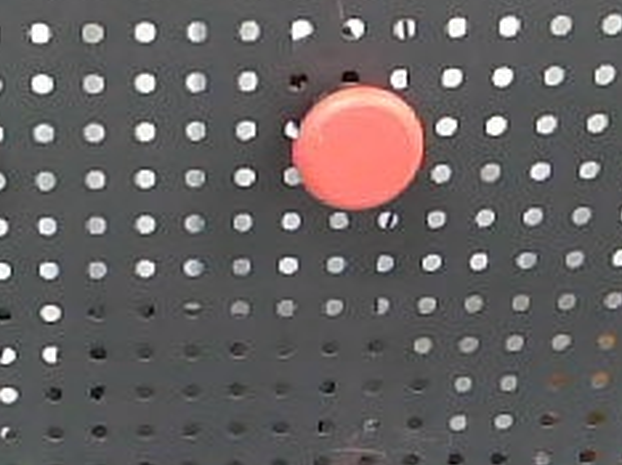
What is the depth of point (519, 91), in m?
0.407
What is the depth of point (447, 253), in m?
0.429
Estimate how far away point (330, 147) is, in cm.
38.7
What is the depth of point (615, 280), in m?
0.440
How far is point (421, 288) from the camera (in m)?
0.434
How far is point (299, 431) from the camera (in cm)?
45.8
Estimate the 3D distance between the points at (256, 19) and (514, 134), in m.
0.091
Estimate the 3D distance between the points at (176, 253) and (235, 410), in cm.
6.3
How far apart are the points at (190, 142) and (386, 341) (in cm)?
9.8
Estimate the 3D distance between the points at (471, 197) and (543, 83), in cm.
4.1
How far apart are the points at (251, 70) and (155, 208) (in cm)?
5.4
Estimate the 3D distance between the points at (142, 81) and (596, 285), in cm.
17.0
